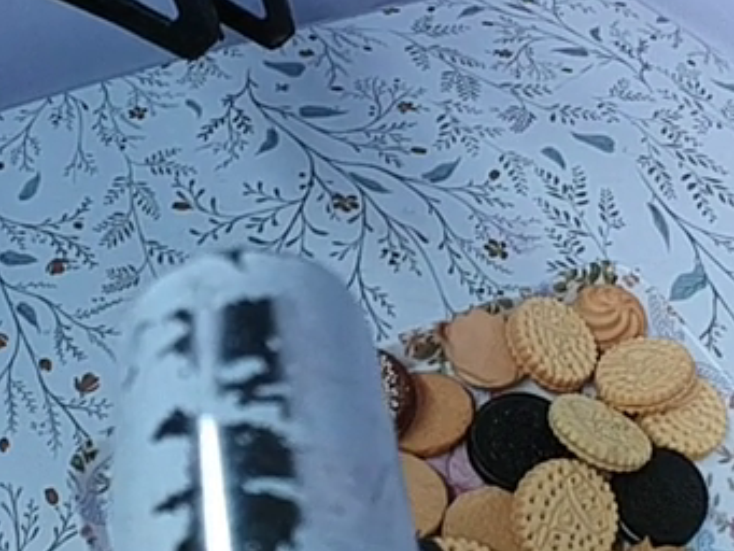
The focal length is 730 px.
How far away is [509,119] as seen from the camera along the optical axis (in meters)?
0.49

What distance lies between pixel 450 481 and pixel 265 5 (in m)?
0.22

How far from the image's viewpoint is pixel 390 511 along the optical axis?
84mm

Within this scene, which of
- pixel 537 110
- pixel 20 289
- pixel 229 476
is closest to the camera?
pixel 229 476

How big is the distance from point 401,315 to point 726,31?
44.7 centimetres

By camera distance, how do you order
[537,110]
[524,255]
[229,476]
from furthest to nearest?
[537,110]
[524,255]
[229,476]

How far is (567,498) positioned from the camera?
275 millimetres

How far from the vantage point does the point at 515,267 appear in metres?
0.39

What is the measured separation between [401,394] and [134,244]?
0.18m

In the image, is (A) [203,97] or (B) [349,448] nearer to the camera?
(B) [349,448]

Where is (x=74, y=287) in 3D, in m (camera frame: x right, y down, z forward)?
(-0.152, 0.008, 0.361)

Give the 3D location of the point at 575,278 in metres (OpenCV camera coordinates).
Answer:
(0.109, 0.003, 0.375)

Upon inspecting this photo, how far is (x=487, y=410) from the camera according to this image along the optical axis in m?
0.31

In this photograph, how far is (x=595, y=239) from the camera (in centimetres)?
41.0

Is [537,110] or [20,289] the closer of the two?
[20,289]

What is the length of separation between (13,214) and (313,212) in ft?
0.58

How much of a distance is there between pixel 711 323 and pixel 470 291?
136 mm

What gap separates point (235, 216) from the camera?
1.334 feet

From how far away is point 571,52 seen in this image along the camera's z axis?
555 millimetres

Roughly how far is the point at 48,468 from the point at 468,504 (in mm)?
177

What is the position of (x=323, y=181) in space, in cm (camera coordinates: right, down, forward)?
(-2.5, -5.5, 43.1)

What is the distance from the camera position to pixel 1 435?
29.8 cm

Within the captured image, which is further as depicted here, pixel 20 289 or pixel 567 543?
pixel 20 289
